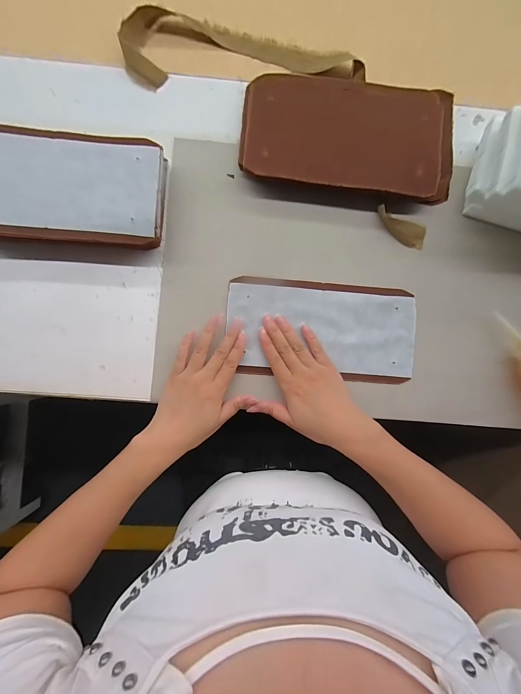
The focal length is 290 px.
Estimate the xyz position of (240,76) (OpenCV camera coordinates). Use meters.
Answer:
(-0.028, -0.379, 0.401)

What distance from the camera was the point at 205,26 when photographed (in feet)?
1.300

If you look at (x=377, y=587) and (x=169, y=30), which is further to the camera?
(x=169, y=30)

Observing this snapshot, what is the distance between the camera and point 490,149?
361mm

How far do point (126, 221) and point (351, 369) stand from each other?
34.1 cm

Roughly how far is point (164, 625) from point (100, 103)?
578 millimetres

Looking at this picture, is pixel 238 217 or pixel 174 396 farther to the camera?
pixel 238 217

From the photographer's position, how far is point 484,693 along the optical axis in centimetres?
16.3

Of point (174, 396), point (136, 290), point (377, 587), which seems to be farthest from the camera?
point (136, 290)

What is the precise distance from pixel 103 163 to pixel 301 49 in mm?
321

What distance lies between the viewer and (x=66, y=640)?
0.207m

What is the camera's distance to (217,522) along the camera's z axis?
0.250 metres

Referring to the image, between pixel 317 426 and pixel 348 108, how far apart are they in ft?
1.359

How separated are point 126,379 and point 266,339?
0.188 metres

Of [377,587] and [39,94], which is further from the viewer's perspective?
[39,94]

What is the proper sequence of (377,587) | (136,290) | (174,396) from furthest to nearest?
(136,290), (174,396), (377,587)

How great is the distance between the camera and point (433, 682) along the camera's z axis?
6.44 inches

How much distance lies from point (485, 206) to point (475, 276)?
88 millimetres

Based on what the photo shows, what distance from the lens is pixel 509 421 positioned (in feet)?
1.324

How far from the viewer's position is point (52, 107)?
1.306 ft

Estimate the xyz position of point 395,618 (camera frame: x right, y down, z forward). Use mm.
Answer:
(91, 182, 192)

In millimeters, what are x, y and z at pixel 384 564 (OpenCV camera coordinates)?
(96, 168, 221)

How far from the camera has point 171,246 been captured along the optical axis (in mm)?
389
